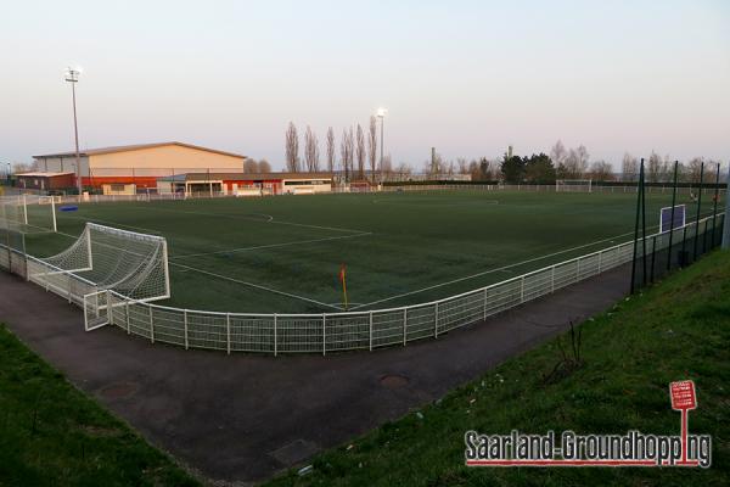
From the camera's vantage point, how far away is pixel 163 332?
1286cm

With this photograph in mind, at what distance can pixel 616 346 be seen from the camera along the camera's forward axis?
31.9 feet

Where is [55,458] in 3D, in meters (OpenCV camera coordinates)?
(-4.23, 2.93, 6.93)

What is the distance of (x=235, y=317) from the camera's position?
1340 centimetres

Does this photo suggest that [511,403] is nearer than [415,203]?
Yes

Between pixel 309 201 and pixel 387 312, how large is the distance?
198 feet

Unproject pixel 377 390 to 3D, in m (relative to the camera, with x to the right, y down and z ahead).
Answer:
(0.25, 2.92, 10.10)

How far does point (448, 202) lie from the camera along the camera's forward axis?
67.8m

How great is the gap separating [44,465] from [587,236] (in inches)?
1321

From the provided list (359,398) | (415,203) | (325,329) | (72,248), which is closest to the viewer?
(359,398)

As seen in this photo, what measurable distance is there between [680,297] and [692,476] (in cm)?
917

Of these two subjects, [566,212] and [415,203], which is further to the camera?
[415,203]

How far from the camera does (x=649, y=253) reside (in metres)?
22.6

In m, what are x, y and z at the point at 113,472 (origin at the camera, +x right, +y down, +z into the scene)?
(-3.42, 3.12, 6.90)

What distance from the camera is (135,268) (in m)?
18.5

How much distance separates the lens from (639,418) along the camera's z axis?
20.7 ft

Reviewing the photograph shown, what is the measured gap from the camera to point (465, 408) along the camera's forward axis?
8867 mm

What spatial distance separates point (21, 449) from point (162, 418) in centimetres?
234

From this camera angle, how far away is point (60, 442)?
7.49 meters

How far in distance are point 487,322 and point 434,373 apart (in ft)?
13.5

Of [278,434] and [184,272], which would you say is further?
[184,272]

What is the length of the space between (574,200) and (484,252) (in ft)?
165

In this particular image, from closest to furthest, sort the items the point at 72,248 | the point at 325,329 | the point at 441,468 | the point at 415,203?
the point at 441,468, the point at 325,329, the point at 72,248, the point at 415,203
